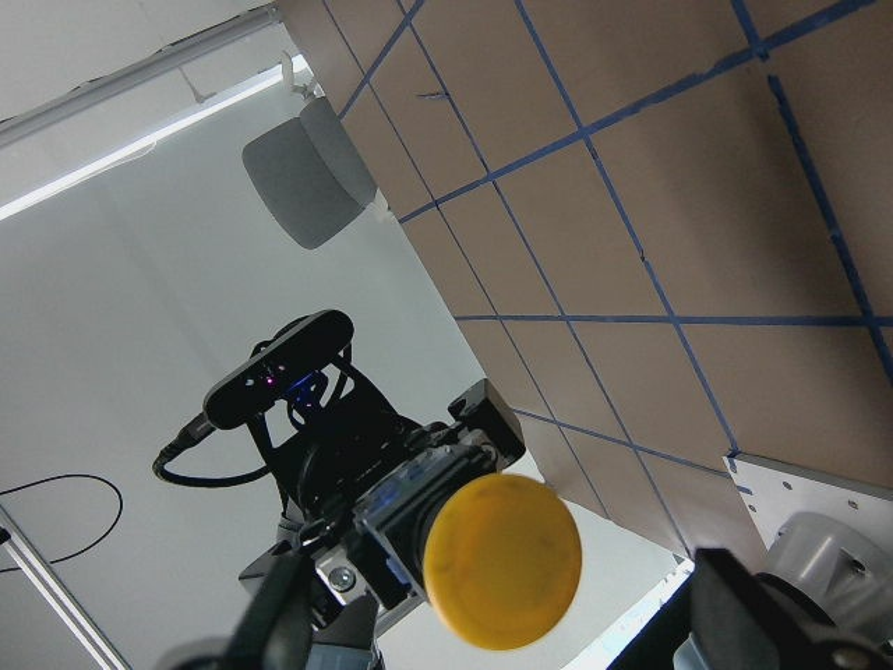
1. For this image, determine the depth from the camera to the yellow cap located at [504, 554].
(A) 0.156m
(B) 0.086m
A
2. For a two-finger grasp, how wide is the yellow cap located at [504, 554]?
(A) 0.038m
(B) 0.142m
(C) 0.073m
A
